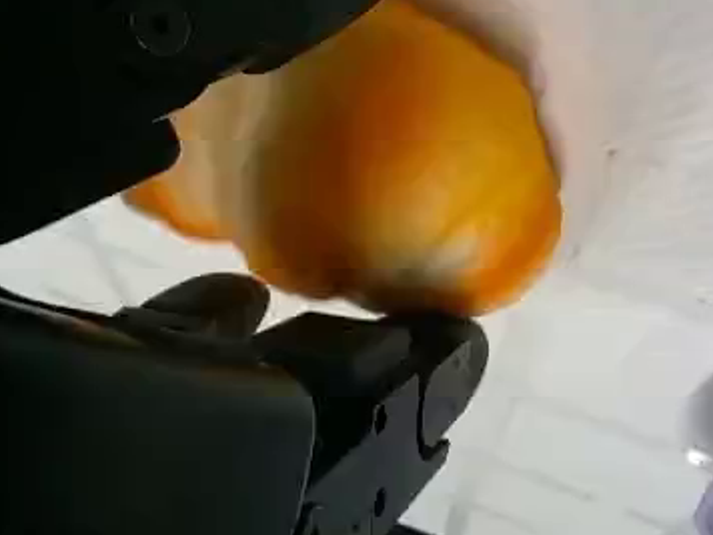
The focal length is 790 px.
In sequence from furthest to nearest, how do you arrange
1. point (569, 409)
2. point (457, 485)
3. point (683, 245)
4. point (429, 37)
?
point (457, 485) > point (569, 409) > point (683, 245) > point (429, 37)

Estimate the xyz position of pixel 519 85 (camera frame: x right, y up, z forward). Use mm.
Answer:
(29, 32, 138)

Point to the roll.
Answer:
(389,183)

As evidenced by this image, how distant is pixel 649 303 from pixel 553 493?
0.613ft

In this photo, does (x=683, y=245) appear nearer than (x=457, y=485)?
Yes

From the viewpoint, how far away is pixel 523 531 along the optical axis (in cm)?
43.7

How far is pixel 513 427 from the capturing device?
30.8cm

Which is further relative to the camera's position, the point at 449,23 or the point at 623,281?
the point at 623,281

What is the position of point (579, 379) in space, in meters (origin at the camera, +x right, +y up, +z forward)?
(0.069, -0.035, 0.250)

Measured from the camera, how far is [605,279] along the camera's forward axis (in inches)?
7.72

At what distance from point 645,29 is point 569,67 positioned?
16 millimetres

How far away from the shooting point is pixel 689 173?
153 mm

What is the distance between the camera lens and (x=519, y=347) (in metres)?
0.247

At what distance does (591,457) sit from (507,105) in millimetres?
209

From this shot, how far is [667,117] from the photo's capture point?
0.466 feet

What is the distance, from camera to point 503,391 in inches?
11.03

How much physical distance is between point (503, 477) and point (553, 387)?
0.119 metres

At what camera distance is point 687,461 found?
0.270 meters
